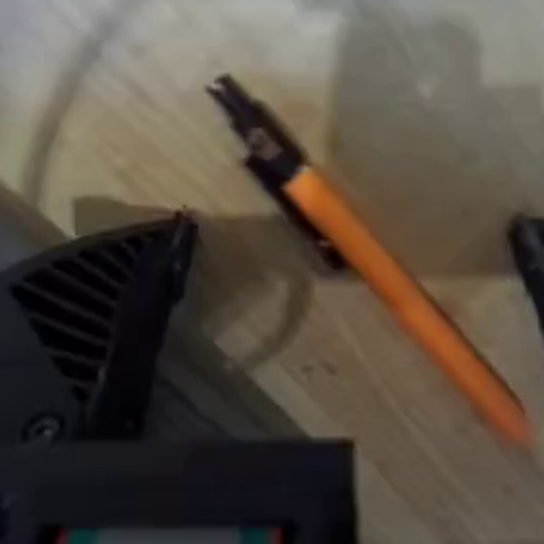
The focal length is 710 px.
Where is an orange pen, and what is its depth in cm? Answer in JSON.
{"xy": [274, 161], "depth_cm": 19.6}
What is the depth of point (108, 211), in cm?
21.1
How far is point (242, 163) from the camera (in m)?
0.21
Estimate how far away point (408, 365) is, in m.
0.22
